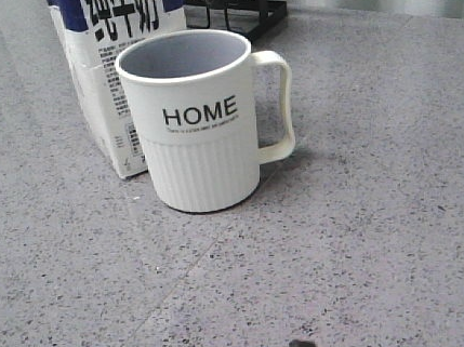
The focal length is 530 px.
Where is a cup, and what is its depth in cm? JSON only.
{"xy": [186, 79], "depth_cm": 28.1}
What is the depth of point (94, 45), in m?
0.336
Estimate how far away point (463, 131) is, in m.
0.414
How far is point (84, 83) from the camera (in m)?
0.362
